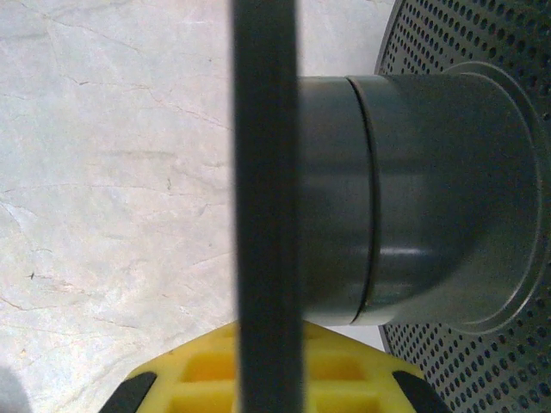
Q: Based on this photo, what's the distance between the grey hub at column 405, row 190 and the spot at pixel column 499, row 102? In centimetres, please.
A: The distance is about 3.7 cm.
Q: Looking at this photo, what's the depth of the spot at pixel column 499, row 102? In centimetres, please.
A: It's roughly 8.6 cm from the lens.
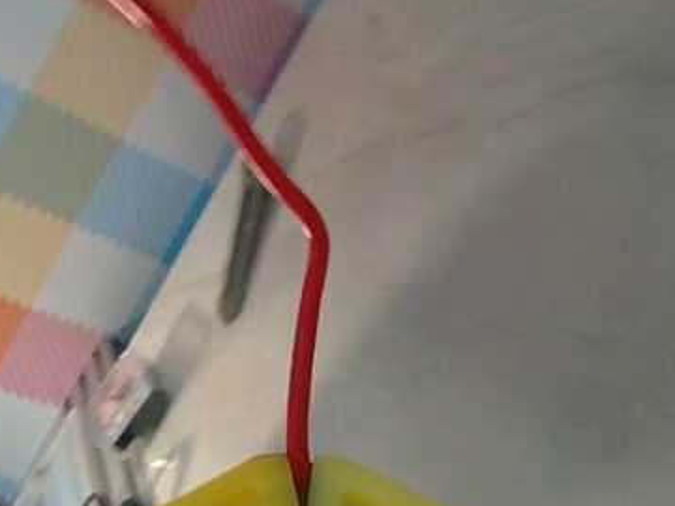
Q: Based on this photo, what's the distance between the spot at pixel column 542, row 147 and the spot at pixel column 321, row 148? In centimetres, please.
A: The distance is about 19.4 cm.
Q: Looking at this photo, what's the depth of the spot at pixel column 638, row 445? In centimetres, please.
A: It's roughly 25.1 cm from the lens.
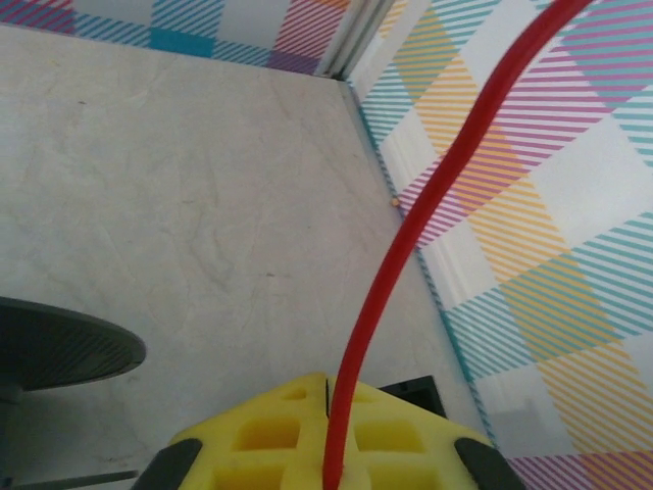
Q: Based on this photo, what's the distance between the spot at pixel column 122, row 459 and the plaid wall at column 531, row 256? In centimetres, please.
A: The distance is about 40.7 cm.
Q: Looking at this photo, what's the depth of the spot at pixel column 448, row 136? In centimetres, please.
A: It's roughly 49.3 cm from the lens.
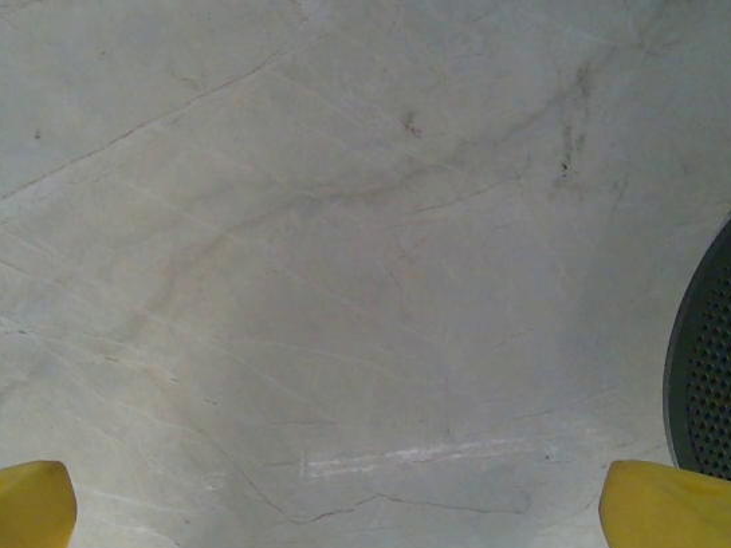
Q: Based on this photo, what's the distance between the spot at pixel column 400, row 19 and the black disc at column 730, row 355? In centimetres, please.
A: The distance is about 17.6 cm.
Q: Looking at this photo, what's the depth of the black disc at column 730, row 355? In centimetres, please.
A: It's roughly 20.9 cm from the lens.
